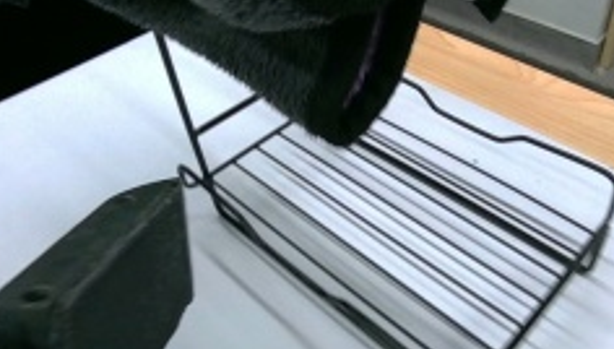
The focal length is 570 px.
If you measured from the camera, would the surface at (513, 118) or the surface at (532, 316) be closer? Reply in plain English.
Of the two, the surface at (513, 118) and the surface at (532, 316), the one nearest the camera is the surface at (532, 316).
Find the real distance, not the image one, between the surface at (373, 173) and the surface at (430, 243). Round it. Reply in plain English.
The actual distance between the surface at (373, 173) and the surface at (430, 243) is close to 3 inches.
Using depth, how far is the surface at (446, 201) from the surface at (532, 316)? Round it. Reply in plain English.
Straight-line distance, the surface at (446, 201) to the surface at (532, 316): 4 inches.
